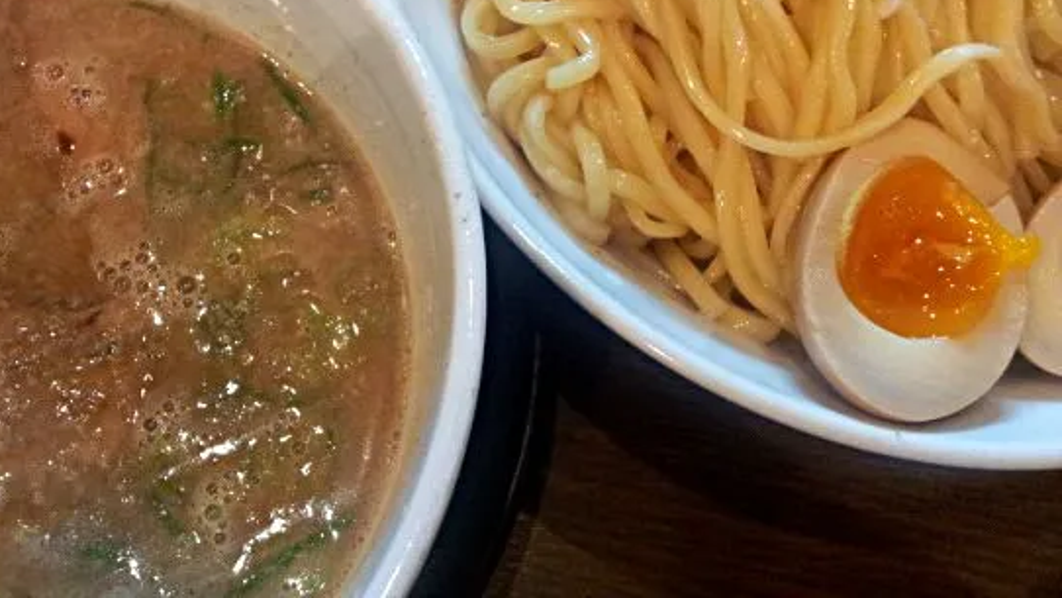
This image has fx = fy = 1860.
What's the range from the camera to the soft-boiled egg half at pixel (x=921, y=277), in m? Its depth is about 0.34 metres.
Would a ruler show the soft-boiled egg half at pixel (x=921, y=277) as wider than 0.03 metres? Yes.
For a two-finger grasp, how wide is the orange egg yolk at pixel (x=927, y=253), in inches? I'd put it at 1 inch.
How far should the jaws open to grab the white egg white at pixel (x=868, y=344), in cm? My estimate is 5 centimetres.
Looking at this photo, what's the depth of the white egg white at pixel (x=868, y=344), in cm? 33 centimetres from the camera.
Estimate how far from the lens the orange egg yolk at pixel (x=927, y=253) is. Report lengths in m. Looks like 0.34 metres.
